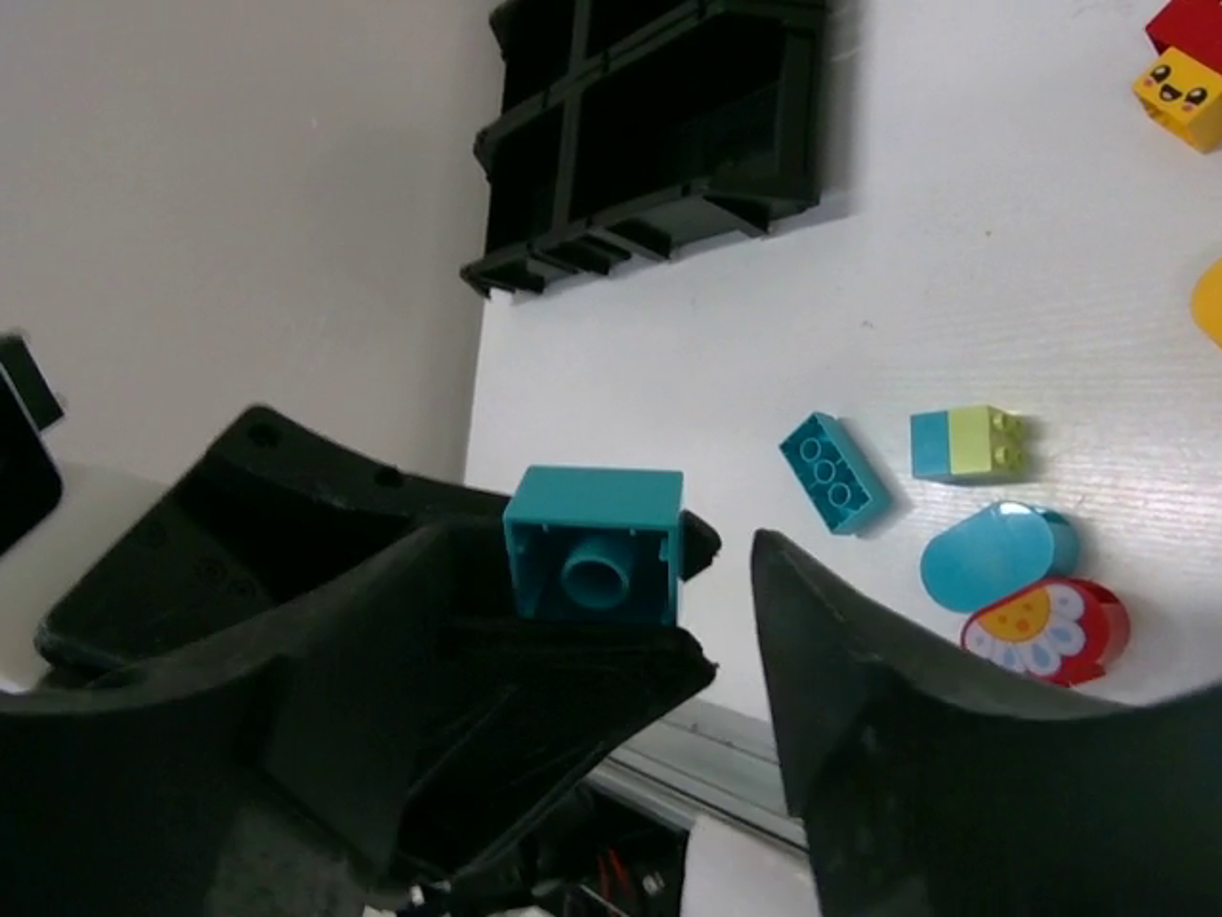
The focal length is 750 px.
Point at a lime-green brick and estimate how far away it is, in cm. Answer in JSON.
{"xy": [986, 434], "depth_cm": 34.2}
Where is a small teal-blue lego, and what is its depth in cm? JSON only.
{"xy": [592, 533], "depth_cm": 14.3}
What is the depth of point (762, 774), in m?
0.458
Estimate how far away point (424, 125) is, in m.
0.766
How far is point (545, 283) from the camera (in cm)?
66.5
